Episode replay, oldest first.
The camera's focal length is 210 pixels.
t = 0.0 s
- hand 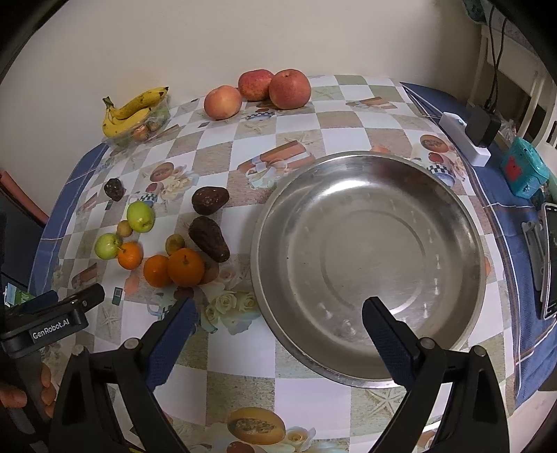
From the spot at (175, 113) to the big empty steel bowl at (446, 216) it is 24 inches.
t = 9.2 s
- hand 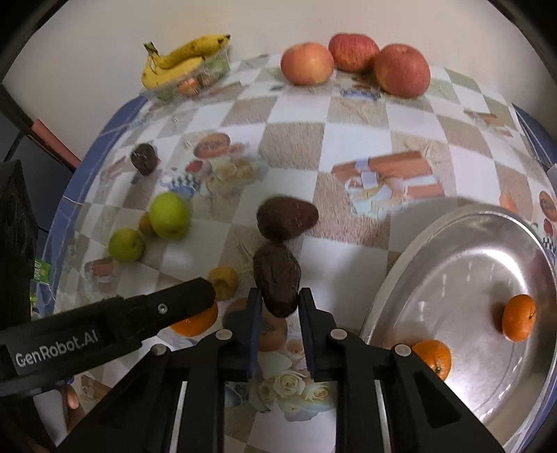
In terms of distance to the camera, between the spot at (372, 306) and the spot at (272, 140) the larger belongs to the spot at (272, 140).
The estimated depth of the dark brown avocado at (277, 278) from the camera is 5 inches.
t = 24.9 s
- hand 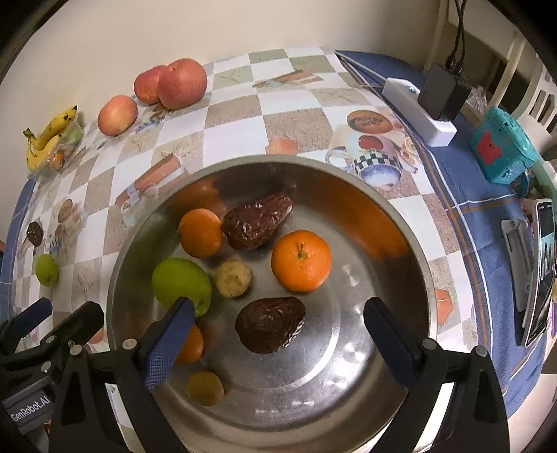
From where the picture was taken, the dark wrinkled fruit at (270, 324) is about 5 inches away.
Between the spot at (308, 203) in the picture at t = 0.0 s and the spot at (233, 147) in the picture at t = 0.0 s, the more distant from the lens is the spot at (233, 147) in the picture at t = 0.0 s.
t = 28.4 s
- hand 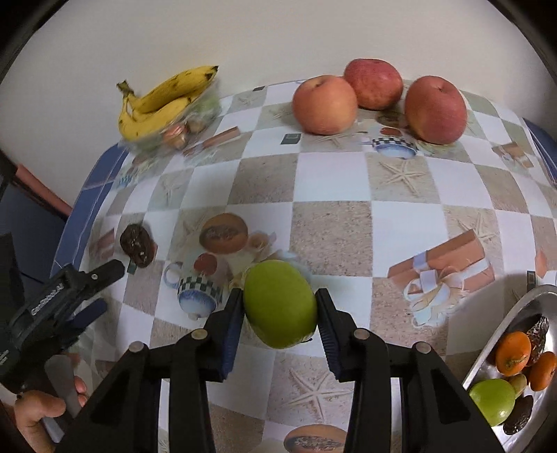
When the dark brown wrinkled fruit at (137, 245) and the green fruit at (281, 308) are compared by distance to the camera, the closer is the green fruit.
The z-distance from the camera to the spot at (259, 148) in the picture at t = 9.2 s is 8 inches.
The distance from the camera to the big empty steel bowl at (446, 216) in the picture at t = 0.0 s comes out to 7 inches.
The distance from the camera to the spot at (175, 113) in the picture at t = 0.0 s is 17 inches.
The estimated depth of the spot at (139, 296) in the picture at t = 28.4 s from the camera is 8 inches.
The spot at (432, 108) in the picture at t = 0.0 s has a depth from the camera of 12 inches.
